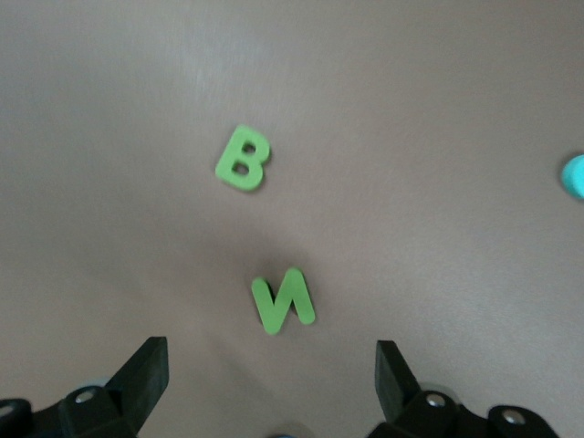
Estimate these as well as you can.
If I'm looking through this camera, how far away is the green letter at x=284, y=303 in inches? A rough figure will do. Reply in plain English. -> Estimated at 8 inches.
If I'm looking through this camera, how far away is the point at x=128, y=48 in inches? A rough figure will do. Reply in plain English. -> Estimated at 8 inches.
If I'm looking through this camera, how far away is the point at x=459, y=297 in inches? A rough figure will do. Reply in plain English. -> Estimated at 8 inches.
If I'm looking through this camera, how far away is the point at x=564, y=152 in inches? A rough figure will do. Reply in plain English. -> Estimated at 8 inches.
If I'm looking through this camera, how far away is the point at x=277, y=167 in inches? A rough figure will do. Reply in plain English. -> Estimated at 8 inches.
